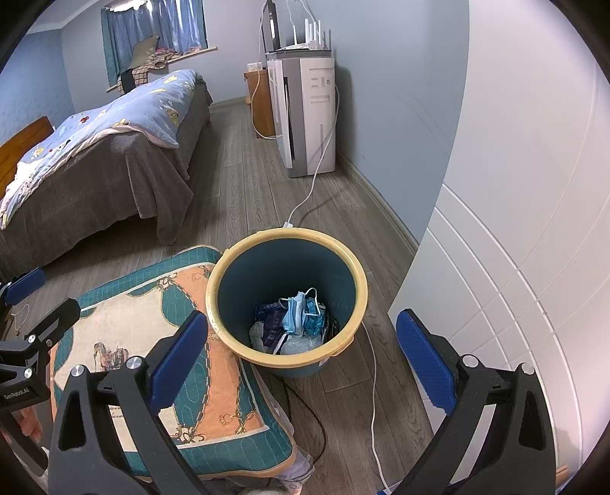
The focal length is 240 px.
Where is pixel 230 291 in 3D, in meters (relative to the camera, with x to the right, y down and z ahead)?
(-0.132, 0.078, 0.415)

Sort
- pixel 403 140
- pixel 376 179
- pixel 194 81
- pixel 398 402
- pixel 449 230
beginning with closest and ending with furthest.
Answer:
pixel 449 230 → pixel 398 402 → pixel 403 140 → pixel 376 179 → pixel 194 81

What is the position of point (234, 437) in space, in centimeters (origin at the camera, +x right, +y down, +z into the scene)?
(-8.8, 24.7, 22.4)

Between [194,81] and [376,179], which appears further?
[194,81]

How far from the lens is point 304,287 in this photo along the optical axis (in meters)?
0.526

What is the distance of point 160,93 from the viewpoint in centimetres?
80.5

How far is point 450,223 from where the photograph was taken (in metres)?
0.289

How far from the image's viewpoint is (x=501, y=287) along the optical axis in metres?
0.204

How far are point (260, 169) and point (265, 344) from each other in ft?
3.094

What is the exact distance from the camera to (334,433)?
1.287 ft

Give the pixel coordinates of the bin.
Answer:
(287, 301)

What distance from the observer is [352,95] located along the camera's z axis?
0.781 metres

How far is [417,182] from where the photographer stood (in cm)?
58.5

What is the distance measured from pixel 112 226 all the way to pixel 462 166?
1412 mm

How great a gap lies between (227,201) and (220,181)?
210 mm

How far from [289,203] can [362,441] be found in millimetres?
857

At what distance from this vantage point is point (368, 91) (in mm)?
668

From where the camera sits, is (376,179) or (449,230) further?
(376,179)
